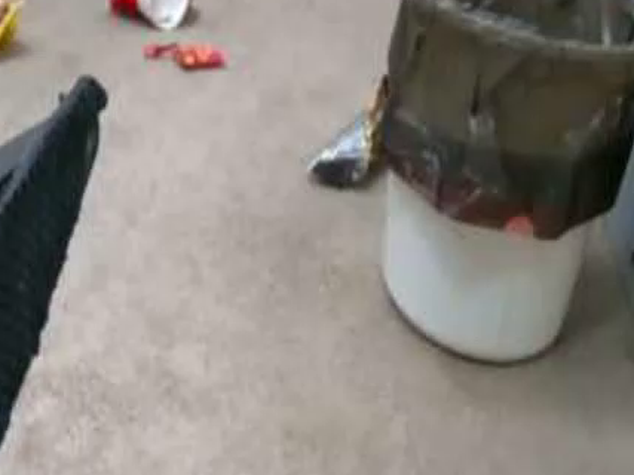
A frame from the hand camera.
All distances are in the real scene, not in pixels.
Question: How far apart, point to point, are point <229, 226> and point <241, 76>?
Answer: ~35 cm

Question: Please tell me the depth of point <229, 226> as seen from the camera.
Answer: ~80 cm

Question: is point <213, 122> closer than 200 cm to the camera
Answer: yes

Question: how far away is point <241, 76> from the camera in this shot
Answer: ~110 cm

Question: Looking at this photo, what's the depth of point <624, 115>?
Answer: ~60 cm

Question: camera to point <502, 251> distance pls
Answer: ~63 cm

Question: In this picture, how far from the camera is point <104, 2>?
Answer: ~124 cm

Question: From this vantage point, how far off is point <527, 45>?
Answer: ~55 cm

